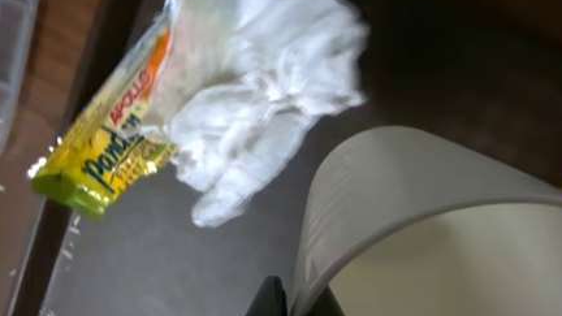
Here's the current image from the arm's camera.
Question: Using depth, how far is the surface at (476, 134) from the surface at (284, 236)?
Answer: Straight line: 4.9 inches.

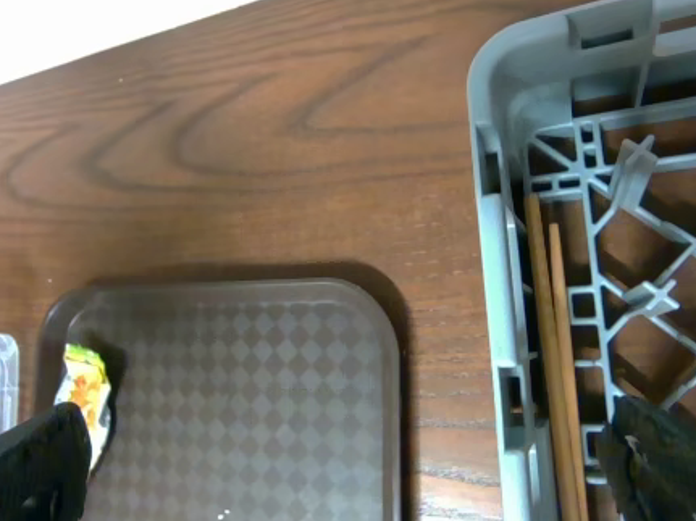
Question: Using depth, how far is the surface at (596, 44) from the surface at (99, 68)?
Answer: Straight line: 16.0 inches.

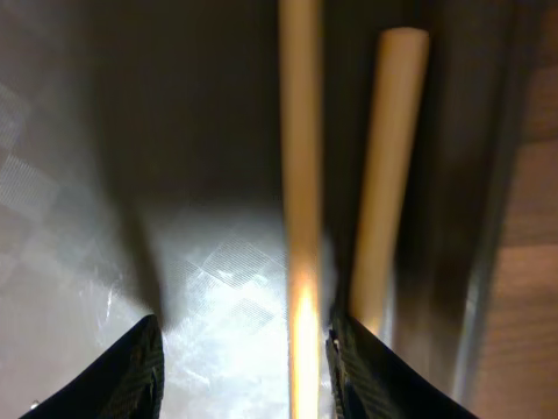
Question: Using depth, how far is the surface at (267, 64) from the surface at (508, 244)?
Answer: Straight line: 3.0 inches.

